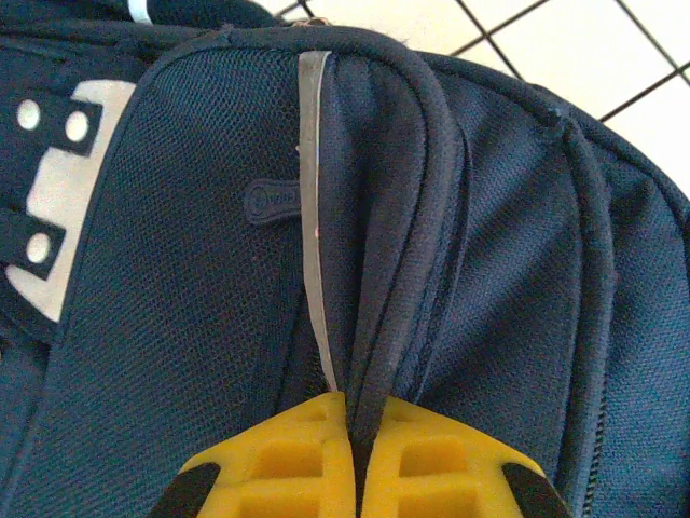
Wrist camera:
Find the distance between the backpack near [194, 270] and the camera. 14 centimetres
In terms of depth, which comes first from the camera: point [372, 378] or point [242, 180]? point [372, 378]
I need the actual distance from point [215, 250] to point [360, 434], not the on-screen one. 8 centimetres
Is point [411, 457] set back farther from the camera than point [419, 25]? no
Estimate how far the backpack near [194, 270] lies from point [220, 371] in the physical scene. 3 centimetres
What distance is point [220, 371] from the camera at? 13 centimetres
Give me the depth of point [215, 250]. 14 centimetres
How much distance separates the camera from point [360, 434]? 7 centimetres
